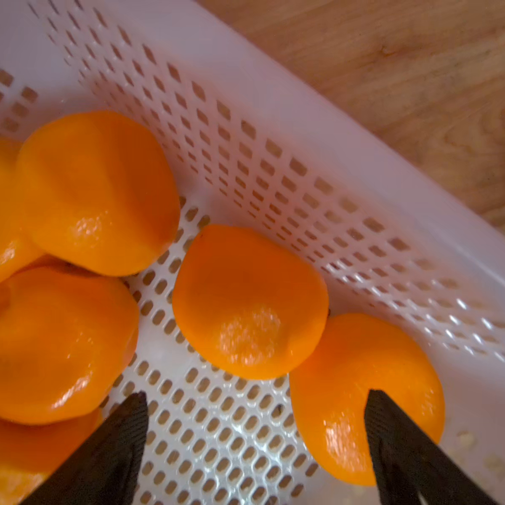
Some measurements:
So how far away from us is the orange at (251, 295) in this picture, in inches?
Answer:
Close to 4.6 inches.
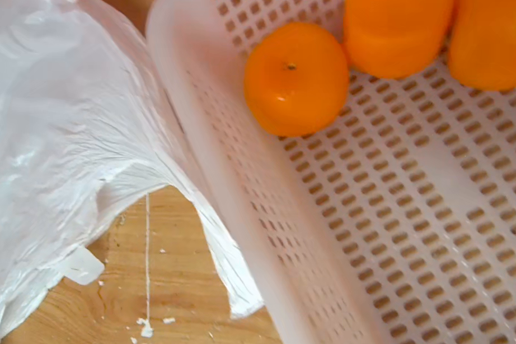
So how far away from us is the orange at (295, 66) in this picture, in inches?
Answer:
Close to 10.2 inches.
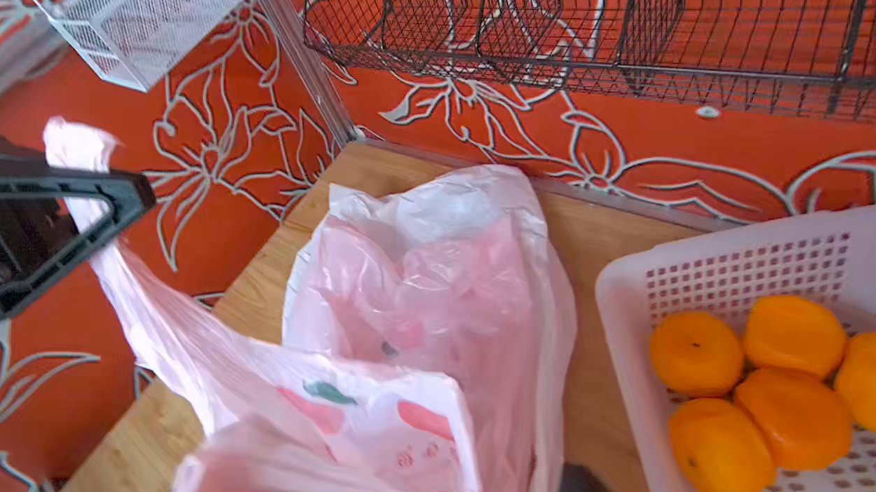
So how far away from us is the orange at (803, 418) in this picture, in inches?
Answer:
Close to 14.6 inches.
